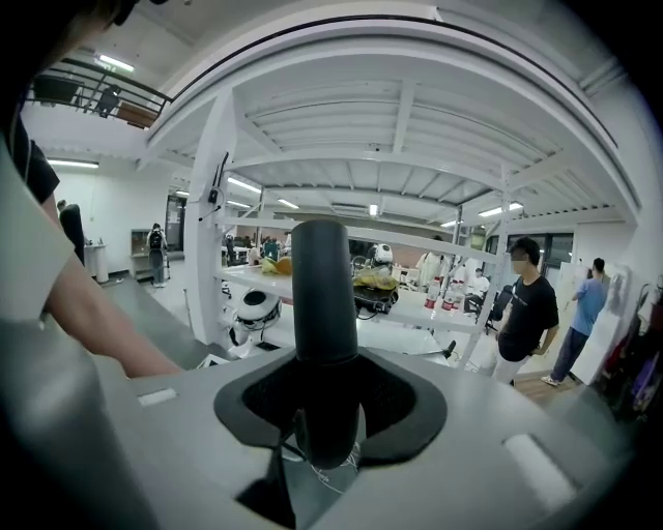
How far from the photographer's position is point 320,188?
1391mm

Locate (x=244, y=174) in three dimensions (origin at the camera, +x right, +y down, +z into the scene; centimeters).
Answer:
(-74.2, -79.2, 112.6)

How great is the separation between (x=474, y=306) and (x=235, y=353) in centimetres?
537.0

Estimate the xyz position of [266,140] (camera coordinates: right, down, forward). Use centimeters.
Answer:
(-100.7, -196.2, 193.2)

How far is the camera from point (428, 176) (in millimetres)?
812

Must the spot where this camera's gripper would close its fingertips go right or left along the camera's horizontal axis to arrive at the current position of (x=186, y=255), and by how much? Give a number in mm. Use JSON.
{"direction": "left", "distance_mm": 1163}

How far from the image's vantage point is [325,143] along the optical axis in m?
2.08

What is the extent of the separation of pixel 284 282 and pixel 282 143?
2.43 meters

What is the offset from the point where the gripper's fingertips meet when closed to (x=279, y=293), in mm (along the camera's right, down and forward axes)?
(-336, 121, 878)

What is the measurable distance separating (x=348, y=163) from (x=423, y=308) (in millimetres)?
1028

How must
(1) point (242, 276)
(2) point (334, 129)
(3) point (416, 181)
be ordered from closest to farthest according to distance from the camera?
(3) point (416, 181)
(1) point (242, 276)
(2) point (334, 129)

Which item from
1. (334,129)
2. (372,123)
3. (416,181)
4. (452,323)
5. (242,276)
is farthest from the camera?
(334,129)

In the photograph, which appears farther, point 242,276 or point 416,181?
point 242,276

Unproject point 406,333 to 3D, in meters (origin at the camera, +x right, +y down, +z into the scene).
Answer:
(0.673, 0.604, 1.272)

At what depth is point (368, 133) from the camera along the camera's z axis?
1683 mm

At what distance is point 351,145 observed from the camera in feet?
6.71

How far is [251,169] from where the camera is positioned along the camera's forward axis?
3.325 feet

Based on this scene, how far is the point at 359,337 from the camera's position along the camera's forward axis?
1.17 metres

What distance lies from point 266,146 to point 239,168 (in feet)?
5.23

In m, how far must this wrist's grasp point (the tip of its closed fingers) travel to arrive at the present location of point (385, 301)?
0.76

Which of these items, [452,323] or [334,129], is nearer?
[452,323]

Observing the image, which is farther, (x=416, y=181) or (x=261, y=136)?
(x=261, y=136)

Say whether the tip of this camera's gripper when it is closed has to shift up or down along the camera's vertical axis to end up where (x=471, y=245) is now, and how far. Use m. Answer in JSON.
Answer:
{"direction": "up", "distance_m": 0.179}

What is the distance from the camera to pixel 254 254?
4.817 ft

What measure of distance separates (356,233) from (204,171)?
1204 millimetres

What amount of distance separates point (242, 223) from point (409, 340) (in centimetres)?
158.1

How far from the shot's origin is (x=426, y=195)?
1135mm
